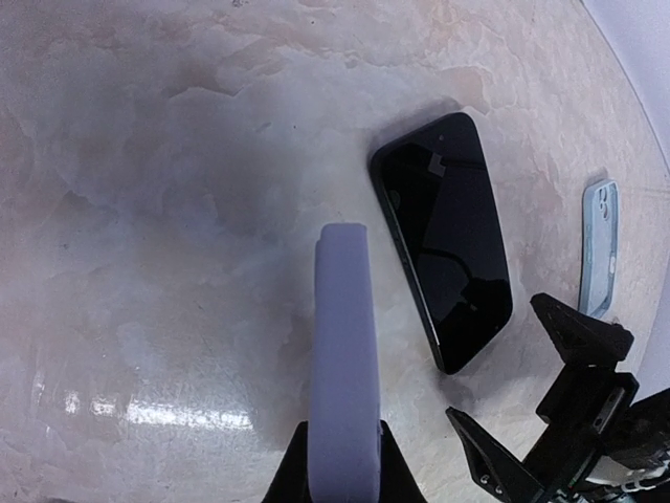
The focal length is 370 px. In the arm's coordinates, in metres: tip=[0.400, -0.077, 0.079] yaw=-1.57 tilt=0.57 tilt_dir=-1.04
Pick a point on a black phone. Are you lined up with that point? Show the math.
Black phone: pixel (431, 182)
Going straight down, the gripper lands at: (259, 343)
Gap right in the picture ≈ 0.087 m
Gap up in the picture ≈ 0.068 m
Picture right, in the arm's axes = (cos(yaw), sin(yaw)) = (cos(-1.57), sin(-1.57)) = (0.001, -1.000)
Picture up, in the arm's axes = (-sin(yaw), cos(yaw)) = (1.000, 0.001)
Move = gap right × picture right + gap up × picture up = 0.087 × (0.001, -1.000) + 0.068 × (1.000, 0.001) = (0.068, -0.087) m
New position = tip + move = (0.400, -0.077) + (0.068, -0.087) = (0.468, -0.164) m
Distance to move = √(0.068² + (-0.087)²) = 0.110 m
Lined up (within 0.02 m)? 0.110 ≥ 0.02, so no
